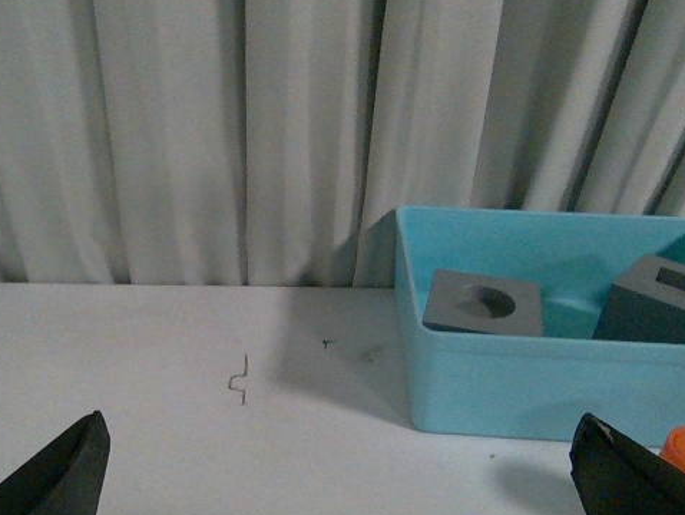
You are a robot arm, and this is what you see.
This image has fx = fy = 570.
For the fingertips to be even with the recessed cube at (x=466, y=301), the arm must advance 13.6 inches.
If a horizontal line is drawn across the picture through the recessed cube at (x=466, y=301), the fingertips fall below it.
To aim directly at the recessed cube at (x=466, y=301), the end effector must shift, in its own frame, down.
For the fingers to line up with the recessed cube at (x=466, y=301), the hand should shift 6.1 inches right.
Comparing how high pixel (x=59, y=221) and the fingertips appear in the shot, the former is higher.
